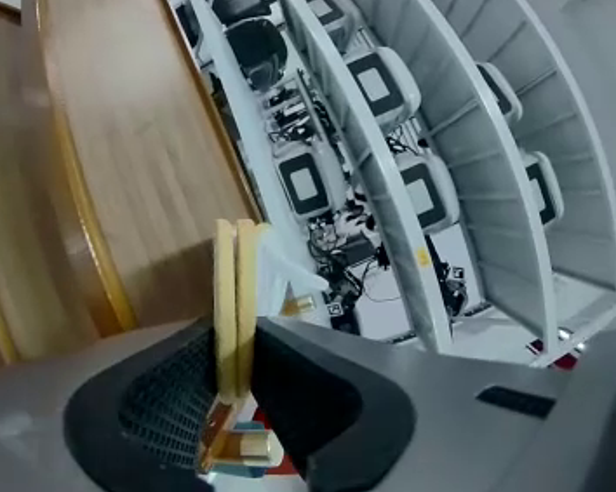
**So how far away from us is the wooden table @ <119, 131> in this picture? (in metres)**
0.157 m.

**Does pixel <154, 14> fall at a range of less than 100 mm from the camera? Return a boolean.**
False

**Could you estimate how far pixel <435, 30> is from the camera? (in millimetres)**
753 mm.

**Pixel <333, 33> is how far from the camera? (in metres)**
0.960 m.

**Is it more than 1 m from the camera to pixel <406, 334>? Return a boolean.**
True

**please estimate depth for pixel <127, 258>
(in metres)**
0.139 m.

